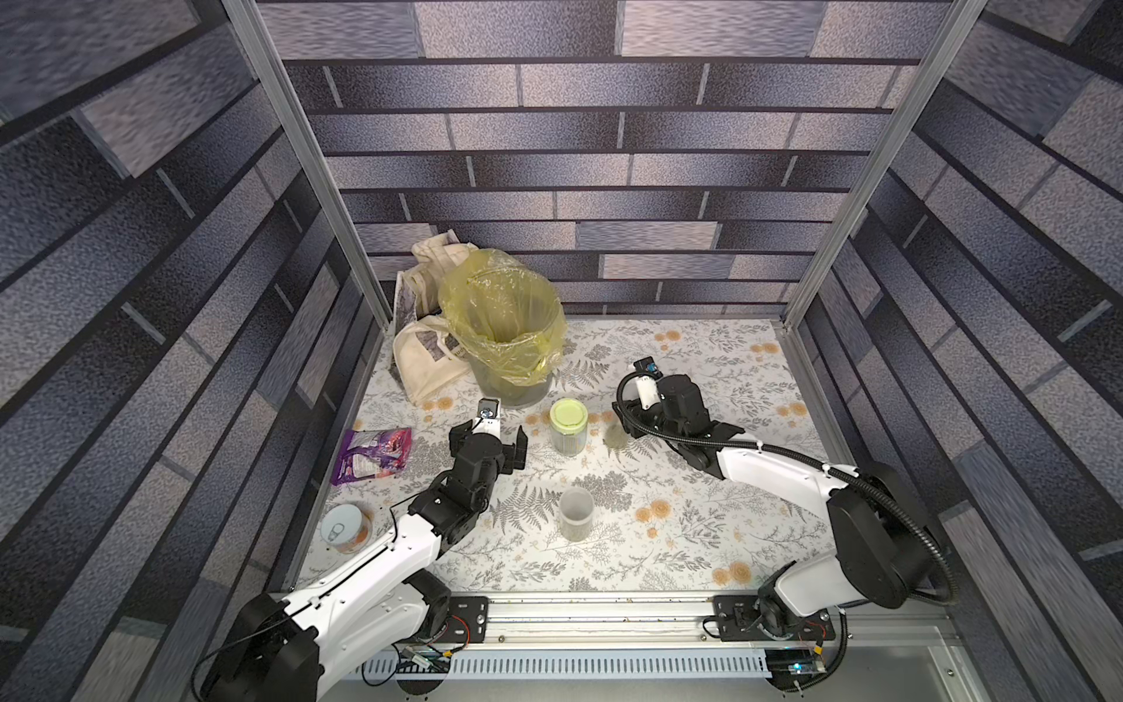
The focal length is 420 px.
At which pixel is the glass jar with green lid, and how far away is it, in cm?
(570, 416), 87.3 cm
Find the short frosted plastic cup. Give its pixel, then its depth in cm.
(576, 503), 76.6 cm
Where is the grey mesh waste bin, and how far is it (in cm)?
(504, 392), 104.2 cm
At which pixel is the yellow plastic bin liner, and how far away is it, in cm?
(503, 313), 102.2 cm
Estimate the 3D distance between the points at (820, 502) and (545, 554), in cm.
52.7
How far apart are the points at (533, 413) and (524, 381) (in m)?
0.156
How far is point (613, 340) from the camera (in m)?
1.185
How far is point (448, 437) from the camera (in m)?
0.764
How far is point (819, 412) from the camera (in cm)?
105.6
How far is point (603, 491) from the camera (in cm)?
91.1
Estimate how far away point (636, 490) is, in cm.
91.2
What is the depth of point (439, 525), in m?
0.589
